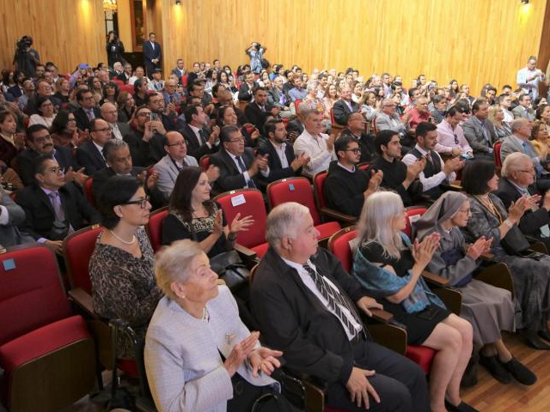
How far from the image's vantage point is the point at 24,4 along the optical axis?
11.0 metres

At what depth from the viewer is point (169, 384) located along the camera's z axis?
151cm

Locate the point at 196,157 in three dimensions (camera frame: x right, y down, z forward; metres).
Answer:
(-0.80, -0.49, 4.89)

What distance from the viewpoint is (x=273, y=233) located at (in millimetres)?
2035

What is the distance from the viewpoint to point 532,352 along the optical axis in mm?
2964

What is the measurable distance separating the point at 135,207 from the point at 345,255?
112 cm

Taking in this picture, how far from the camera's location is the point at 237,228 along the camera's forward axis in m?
2.71

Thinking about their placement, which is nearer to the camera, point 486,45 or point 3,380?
point 3,380

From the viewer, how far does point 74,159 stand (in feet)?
13.9

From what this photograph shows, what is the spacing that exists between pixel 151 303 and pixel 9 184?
7.30 ft

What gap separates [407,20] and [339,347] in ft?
42.8

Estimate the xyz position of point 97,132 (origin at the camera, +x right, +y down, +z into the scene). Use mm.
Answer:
(-1561, -646, 4242)

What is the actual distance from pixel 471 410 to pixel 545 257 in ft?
4.05

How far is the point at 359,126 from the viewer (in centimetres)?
495

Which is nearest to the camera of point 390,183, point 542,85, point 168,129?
point 390,183

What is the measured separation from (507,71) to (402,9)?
11.4 feet

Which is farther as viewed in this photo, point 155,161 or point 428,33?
point 428,33

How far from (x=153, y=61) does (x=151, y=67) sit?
1.00ft

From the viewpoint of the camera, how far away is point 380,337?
7.51 feet

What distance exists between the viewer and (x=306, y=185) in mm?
3600

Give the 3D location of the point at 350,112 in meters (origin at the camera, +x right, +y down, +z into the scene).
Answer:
(1.16, -1.45, 7.48)

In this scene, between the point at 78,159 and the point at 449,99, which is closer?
the point at 78,159

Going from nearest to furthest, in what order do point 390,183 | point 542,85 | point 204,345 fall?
point 204,345 < point 390,183 < point 542,85
